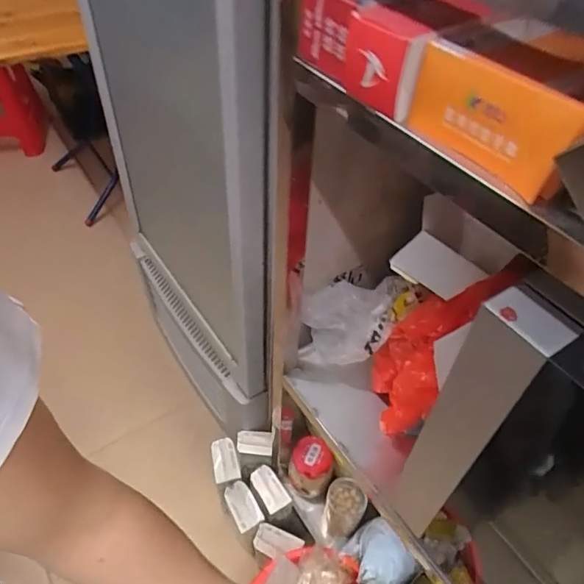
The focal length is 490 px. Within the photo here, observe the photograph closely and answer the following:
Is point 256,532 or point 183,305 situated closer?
point 256,532

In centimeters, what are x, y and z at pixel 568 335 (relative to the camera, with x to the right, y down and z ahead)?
(20.1, 3.2, 35.9)

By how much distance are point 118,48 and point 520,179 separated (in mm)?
896

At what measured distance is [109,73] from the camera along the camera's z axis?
104.7 centimetres

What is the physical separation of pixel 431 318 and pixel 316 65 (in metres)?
0.393

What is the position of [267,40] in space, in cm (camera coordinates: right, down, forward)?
(-2.5, -25.2, 49.4)

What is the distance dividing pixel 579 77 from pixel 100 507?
434mm

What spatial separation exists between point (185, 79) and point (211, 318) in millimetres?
527

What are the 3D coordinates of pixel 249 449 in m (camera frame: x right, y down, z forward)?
(-0.102, 0.380, 1.189)

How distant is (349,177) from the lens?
2.464 ft

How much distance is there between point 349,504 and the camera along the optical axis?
106.0 centimetres

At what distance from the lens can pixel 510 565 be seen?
57.4 cm

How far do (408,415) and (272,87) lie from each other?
456 millimetres

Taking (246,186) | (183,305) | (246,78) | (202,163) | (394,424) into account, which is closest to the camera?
(246,78)

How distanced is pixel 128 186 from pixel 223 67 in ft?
2.409

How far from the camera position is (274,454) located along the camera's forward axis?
3.817ft

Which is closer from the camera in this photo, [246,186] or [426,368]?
[426,368]

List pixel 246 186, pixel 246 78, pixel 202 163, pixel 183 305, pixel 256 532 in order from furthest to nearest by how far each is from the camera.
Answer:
1. pixel 183 305
2. pixel 256 532
3. pixel 202 163
4. pixel 246 186
5. pixel 246 78

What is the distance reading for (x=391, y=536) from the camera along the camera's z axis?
0.937 metres

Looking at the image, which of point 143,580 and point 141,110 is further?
point 141,110

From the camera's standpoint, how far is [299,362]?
0.894 m

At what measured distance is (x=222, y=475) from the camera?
1137 mm

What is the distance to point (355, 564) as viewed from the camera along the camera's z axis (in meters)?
0.981
